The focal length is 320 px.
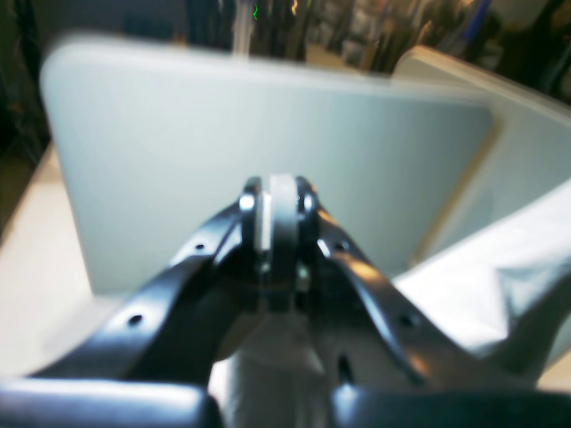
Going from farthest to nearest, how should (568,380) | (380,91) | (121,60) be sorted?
(568,380)
(380,91)
(121,60)

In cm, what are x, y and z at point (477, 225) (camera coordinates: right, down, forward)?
(42.9, 2.6, 74.3)

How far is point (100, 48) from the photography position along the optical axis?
37.8 cm

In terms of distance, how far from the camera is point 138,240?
0.556 metres

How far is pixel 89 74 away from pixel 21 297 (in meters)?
0.477

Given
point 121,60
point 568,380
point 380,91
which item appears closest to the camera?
point 121,60

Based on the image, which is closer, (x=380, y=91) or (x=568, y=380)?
(x=380, y=91)

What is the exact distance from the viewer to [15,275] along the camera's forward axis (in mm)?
629

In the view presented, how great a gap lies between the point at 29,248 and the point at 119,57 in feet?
1.792

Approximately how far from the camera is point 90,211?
0.495m

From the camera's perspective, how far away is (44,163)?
3.091ft

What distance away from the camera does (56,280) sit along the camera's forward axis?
0.637 metres

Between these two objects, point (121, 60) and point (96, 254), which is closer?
point (121, 60)

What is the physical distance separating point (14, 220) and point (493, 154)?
1.101 m

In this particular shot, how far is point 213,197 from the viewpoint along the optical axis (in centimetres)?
54.7

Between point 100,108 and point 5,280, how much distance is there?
46.8 centimetres

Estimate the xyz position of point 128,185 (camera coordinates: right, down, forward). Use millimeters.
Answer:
(-242, -44, 486)

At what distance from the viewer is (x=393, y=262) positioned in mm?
826

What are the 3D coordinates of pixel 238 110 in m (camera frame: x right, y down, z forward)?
(-0.069, -0.150, 0.468)

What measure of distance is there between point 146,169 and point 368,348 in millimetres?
479

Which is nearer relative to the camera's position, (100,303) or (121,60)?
(121,60)

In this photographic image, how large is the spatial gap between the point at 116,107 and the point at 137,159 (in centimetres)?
7.8

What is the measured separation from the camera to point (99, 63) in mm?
380
